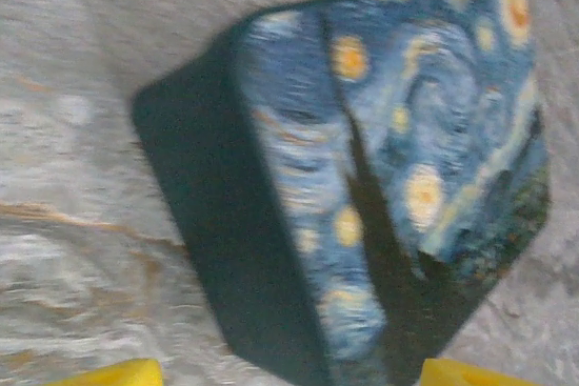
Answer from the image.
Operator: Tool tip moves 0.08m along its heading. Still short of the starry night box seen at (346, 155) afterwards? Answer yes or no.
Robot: no
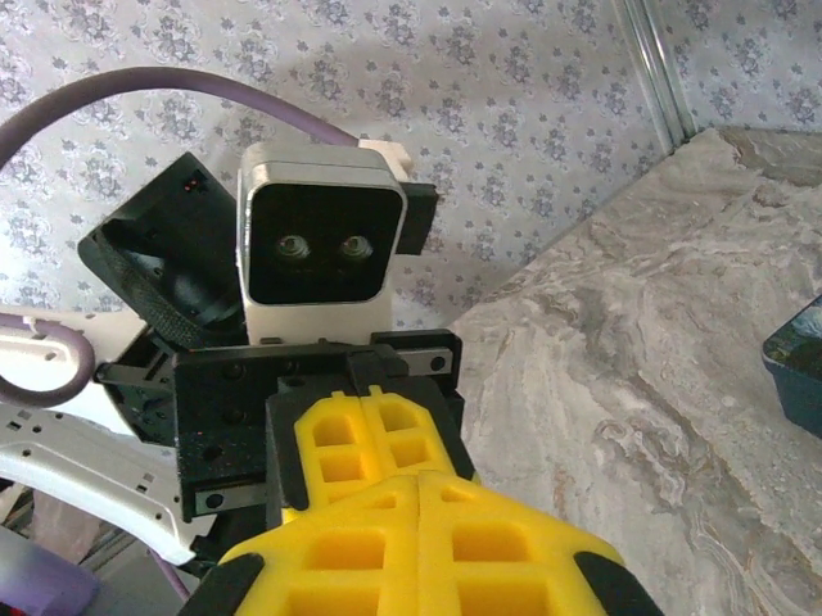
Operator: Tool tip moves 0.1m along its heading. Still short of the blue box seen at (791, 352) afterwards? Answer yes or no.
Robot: yes
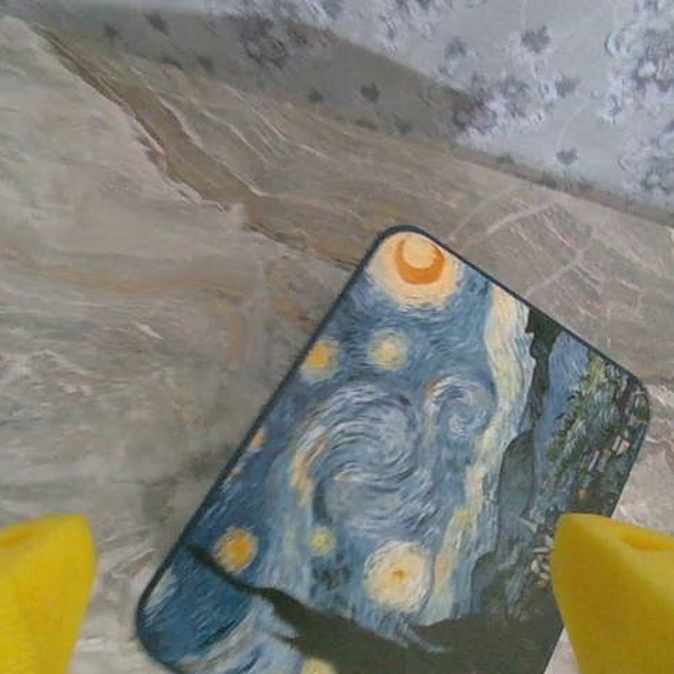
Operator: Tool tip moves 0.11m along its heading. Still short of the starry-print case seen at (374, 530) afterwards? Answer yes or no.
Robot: no
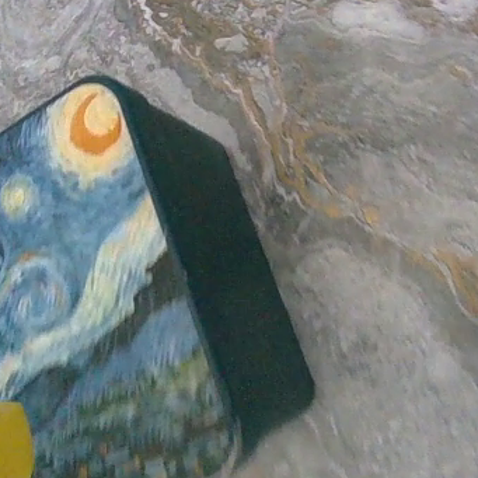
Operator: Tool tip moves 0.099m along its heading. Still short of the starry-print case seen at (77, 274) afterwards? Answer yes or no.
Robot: no
